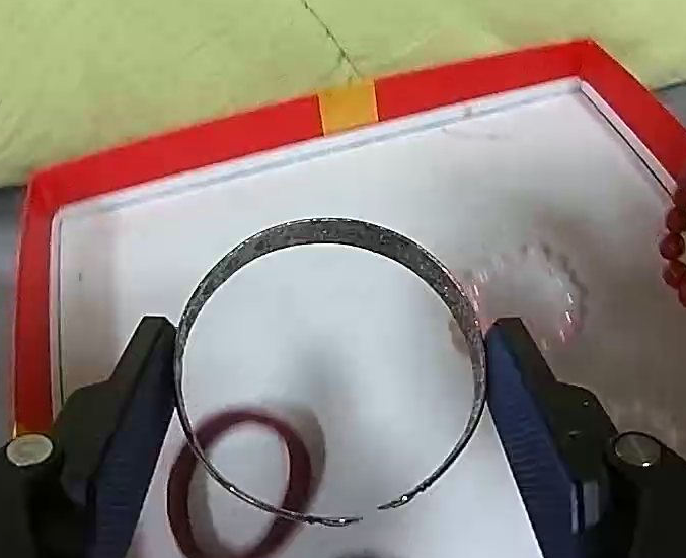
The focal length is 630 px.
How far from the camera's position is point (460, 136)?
0.267 metres

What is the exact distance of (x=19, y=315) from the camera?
19.8 cm

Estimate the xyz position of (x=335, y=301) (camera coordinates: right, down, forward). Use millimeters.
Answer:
(-3, 8, 225)

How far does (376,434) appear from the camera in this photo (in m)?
0.196

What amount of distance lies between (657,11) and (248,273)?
0.231 metres

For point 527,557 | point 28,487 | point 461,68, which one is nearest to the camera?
point 28,487

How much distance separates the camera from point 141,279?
23.7cm

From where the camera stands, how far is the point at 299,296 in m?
0.228

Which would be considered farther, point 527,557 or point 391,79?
point 391,79

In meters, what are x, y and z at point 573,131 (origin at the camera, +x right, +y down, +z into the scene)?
(0.107, -0.065, 0.267)

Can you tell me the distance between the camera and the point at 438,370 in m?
0.207

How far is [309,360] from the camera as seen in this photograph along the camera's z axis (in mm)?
213

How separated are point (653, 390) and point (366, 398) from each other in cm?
9.8

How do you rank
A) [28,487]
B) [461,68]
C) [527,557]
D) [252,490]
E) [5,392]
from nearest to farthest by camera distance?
1. [28,487]
2. [527,557]
3. [252,490]
4. [5,392]
5. [461,68]

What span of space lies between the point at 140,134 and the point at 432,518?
0.615 feet

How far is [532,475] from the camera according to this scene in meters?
0.093

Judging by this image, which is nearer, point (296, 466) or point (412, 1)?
point (296, 466)

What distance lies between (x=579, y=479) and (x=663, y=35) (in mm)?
271

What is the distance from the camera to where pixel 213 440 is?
198 millimetres

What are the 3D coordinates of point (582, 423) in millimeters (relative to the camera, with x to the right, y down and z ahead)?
(36, 23, 88)

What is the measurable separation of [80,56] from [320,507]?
0.612 feet

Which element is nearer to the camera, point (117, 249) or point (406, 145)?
point (117, 249)

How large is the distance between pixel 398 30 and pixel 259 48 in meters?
0.060
